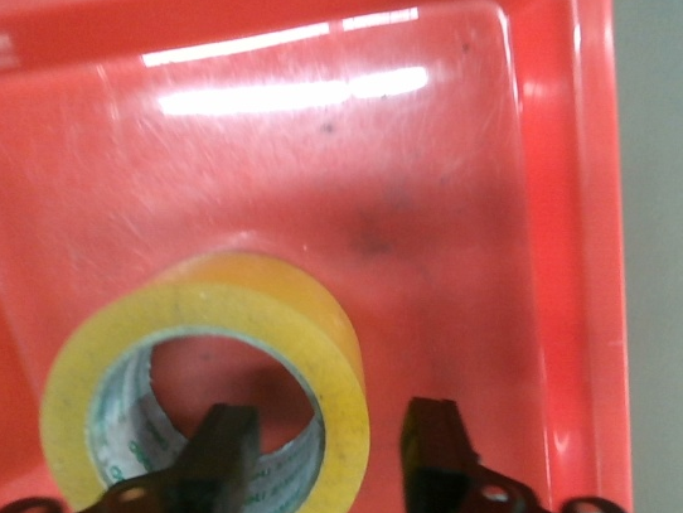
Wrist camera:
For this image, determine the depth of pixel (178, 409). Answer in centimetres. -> 21.5 centimetres.
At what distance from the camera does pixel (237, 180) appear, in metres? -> 0.193 metres.
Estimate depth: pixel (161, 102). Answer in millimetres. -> 187 millimetres.
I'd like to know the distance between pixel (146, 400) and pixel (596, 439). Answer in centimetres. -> 18.5 centimetres.
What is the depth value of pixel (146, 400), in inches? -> 8.1 inches.
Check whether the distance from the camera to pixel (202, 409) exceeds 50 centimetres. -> No.
